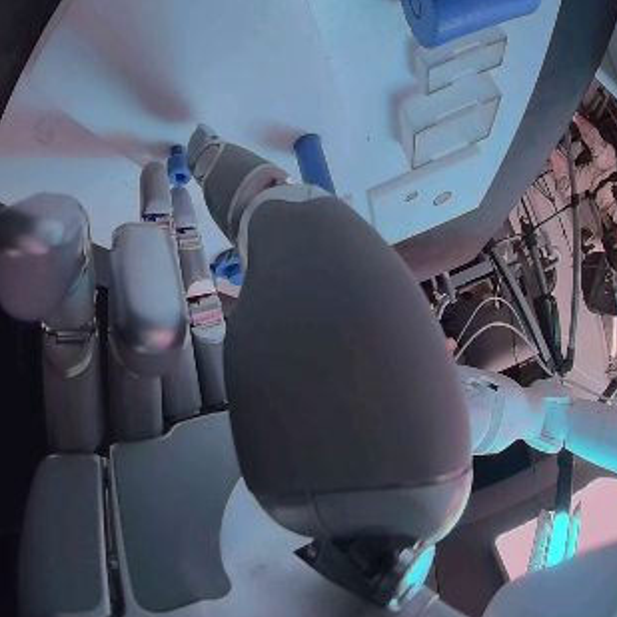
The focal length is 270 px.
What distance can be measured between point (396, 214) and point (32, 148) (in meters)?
0.324

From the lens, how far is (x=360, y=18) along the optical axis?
95 mm

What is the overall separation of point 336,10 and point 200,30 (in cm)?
6.1

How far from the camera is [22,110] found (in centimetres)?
6.8

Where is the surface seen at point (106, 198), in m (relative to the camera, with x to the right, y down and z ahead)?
(-0.147, -0.062, 0.152)

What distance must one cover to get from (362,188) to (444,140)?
0.081 metres

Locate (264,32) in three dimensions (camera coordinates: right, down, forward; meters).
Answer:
(-0.014, -0.094, 0.089)

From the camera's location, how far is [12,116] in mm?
66

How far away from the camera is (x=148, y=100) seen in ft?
0.310

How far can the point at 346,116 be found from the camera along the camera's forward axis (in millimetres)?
150

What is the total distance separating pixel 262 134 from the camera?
0.140 metres

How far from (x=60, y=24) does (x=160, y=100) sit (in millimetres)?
56

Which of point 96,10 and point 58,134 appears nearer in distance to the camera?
point 96,10

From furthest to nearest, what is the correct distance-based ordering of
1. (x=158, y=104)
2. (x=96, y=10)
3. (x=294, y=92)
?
(x=294, y=92) > (x=158, y=104) > (x=96, y=10)

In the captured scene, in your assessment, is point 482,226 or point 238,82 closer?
point 238,82

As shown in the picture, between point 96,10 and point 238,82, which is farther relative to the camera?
point 238,82

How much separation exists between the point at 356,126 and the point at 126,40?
0.140 metres

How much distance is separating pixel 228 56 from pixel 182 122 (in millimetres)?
39

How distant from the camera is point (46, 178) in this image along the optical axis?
111 mm

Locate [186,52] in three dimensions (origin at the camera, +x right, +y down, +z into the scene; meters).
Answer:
(-0.048, -0.086, 0.083)

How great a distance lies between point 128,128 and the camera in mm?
102

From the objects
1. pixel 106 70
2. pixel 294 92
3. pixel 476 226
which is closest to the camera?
pixel 106 70

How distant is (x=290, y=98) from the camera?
12.5cm
